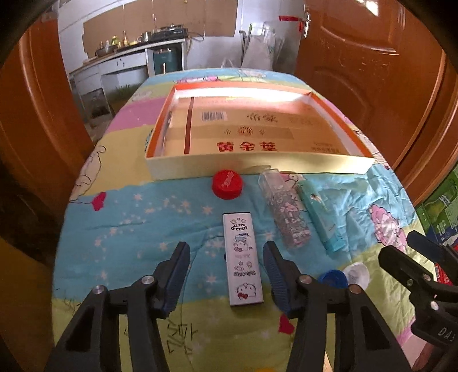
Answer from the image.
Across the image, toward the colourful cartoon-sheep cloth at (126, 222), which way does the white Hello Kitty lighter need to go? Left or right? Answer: Left
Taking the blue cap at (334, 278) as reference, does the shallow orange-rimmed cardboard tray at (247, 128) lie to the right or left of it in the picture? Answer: Left
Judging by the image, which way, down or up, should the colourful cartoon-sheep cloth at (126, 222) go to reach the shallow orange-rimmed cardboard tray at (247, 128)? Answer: Up
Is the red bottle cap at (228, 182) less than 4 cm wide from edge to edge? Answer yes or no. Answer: Yes
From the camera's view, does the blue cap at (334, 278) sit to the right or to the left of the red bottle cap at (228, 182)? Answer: Right
